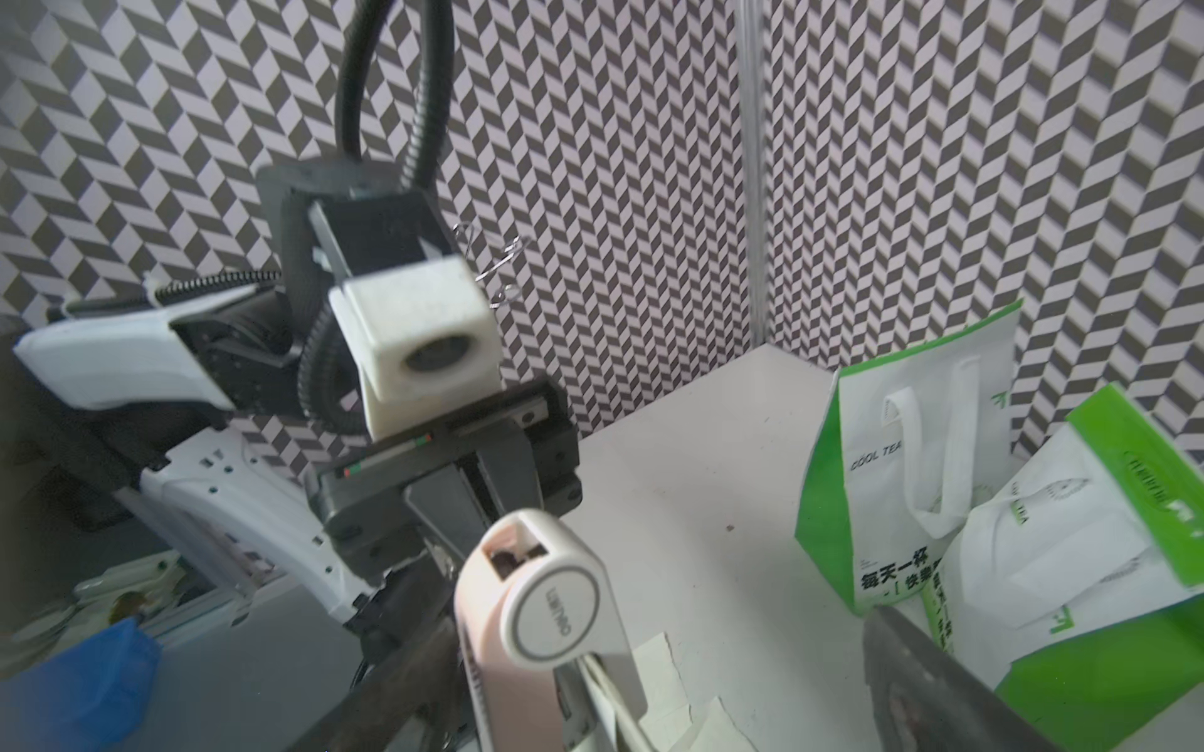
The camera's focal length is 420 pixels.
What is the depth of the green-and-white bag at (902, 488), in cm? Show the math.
Actual span ≈ 27.2 cm
Edges: (865, 611), (951, 334)
Span in pixels = √((951 − 865)² + (611 − 334)²) = 290 px
Depth = focal length × actual span / span in pixels = 420 × 27.2 / 290 = 39.4 cm
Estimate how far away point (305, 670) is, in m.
0.511
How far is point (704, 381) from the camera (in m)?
0.865
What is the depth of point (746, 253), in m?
0.858
